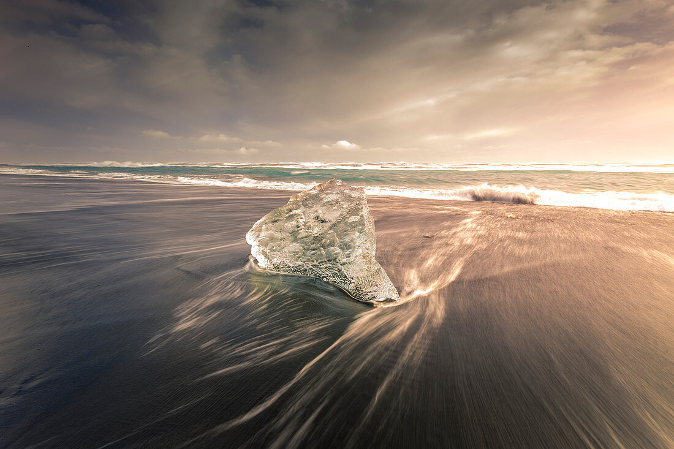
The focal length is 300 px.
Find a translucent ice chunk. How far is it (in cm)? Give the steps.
Pixel: (324, 241)
Opposite edges: (265, 215), (397, 290)
Apparent size = √((397 - 265)² + (290 - 215)²) = 152 px
Physical size ≈ 70.0 cm
Depth = focal length × physical size / apparent size = 300 × 70.0 / 152 = 138.2 cm
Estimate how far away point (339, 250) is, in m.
1.328
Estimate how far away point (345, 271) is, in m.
1.283
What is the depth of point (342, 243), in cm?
133.8
